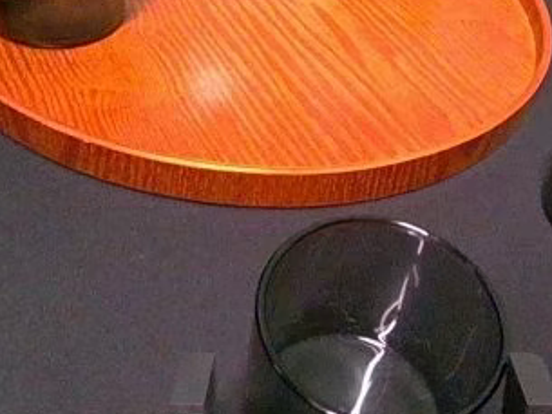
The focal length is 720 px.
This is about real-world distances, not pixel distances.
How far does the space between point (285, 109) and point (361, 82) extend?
46 mm

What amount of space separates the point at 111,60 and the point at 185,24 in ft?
0.158

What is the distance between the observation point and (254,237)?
0.271 m

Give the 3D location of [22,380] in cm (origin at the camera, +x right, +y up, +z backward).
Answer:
(-7.6, -5.2, -22.5)

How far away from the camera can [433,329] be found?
0.710ft

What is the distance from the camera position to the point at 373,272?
0.218 meters

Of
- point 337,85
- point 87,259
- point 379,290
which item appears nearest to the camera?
point 379,290

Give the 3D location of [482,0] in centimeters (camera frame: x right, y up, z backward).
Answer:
(12.4, 12.4, -41.4)

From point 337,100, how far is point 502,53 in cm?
10.9

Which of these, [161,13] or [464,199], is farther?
[161,13]

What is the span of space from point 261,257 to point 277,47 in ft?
0.439

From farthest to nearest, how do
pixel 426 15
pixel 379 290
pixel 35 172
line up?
1. pixel 426 15
2. pixel 35 172
3. pixel 379 290

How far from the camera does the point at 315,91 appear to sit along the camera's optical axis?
1.098ft

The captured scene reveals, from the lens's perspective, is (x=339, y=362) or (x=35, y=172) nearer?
(x=339, y=362)

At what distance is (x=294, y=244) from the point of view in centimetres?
19.6

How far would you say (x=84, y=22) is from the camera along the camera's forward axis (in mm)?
326

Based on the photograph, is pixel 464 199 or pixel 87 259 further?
pixel 464 199

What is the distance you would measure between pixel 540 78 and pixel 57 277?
236 mm

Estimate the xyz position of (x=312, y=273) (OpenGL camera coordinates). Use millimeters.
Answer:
(11, -20, -213)

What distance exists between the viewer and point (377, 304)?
0.228 metres

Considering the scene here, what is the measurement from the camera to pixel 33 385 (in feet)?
0.733

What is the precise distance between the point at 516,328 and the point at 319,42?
0.182m

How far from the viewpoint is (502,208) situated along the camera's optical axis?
296 mm
